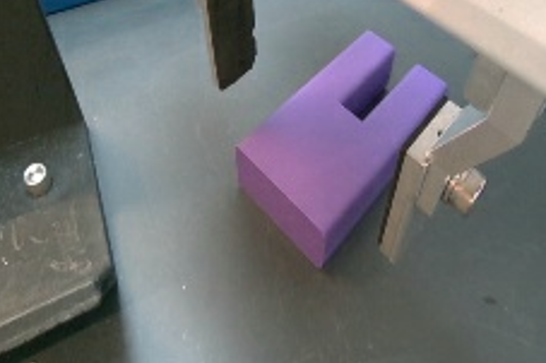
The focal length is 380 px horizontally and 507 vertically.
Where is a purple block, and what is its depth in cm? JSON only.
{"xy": [313, 167], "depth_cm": 16.2}
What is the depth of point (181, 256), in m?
0.16
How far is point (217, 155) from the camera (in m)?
0.19
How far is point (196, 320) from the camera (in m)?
0.15
